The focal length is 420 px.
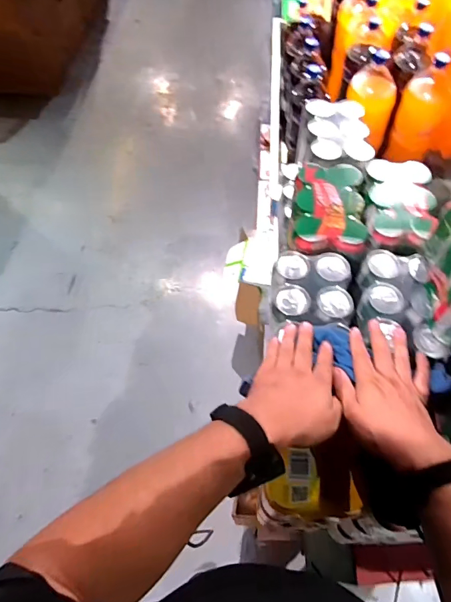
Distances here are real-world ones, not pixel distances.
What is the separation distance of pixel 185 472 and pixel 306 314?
13.27 inches

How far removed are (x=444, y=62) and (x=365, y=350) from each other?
753 millimetres

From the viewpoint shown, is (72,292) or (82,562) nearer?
(82,562)

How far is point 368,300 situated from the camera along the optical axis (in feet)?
2.12

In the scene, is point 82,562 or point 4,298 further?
point 4,298

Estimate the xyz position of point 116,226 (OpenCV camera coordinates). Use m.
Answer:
(-0.603, -0.418, 2.438)

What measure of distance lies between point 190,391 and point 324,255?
4.293 feet

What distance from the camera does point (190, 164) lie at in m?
2.79

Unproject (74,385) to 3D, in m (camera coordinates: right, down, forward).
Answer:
(-0.626, 0.354, 1.842)

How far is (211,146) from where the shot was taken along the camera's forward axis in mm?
2729

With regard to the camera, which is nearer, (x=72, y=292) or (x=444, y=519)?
(x=444, y=519)

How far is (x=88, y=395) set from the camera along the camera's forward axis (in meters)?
1.80

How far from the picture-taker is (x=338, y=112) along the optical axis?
887 millimetres

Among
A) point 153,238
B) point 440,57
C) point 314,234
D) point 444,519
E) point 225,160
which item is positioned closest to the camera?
point 444,519

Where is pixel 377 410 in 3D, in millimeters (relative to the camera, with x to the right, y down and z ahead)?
(177, 127, 474)

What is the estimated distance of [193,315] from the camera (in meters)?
2.08

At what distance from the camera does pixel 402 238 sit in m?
0.72

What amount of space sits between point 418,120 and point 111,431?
1494 millimetres

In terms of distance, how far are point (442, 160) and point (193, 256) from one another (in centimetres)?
138.9

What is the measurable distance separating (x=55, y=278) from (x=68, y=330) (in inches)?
13.40

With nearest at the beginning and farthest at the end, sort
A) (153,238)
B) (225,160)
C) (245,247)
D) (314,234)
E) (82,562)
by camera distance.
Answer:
(82,562) < (314,234) < (245,247) < (153,238) < (225,160)

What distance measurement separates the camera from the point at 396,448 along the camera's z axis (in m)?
0.44

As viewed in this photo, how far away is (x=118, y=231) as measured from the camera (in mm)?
2413
